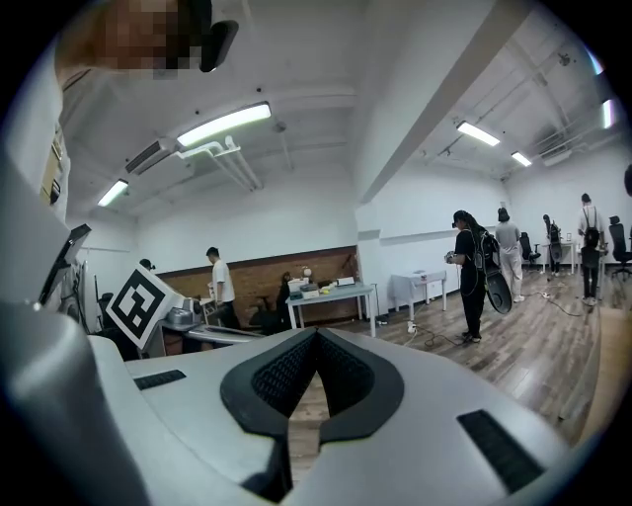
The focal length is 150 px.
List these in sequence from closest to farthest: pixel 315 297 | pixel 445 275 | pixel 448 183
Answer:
pixel 315 297, pixel 445 275, pixel 448 183

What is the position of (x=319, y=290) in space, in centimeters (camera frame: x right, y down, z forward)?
(-0.5, 57.3, 210.2)

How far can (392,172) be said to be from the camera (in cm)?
147.8

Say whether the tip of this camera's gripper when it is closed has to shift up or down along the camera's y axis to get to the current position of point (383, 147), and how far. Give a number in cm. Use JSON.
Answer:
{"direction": "up", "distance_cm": 109.5}

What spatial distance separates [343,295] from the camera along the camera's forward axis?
1.853m

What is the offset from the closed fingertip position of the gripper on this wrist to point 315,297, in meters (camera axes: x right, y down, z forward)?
(-0.048, 0.554, 1.734)

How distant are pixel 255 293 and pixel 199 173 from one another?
7.509ft

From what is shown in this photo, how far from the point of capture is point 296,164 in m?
2.461

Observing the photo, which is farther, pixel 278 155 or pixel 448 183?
pixel 448 183

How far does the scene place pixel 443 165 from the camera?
265.9cm

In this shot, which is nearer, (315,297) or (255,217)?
(315,297)

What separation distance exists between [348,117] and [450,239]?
10.661 ft

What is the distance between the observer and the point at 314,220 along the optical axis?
8.160 ft

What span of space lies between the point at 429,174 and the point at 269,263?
12.595 ft

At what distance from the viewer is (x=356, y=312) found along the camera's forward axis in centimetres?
259.5

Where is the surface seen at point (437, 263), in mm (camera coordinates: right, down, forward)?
(2559, 277, 2702)

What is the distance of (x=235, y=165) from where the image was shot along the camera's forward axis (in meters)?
1.633

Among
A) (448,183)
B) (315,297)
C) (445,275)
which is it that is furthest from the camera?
(448,183)

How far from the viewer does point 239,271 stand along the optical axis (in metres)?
2.455

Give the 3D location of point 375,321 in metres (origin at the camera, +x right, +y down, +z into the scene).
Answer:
(0.957, 1.218, 2.302)

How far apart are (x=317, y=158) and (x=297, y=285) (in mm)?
2171

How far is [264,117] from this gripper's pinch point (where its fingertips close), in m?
1.773

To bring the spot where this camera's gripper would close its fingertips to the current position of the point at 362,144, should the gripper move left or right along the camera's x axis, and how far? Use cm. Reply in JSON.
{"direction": "right", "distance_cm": 57.1}

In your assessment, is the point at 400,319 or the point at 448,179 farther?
the point at 448,179

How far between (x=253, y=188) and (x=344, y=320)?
9.486 feet

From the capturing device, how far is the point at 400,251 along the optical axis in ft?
8.805

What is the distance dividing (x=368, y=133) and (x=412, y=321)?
8.843ft
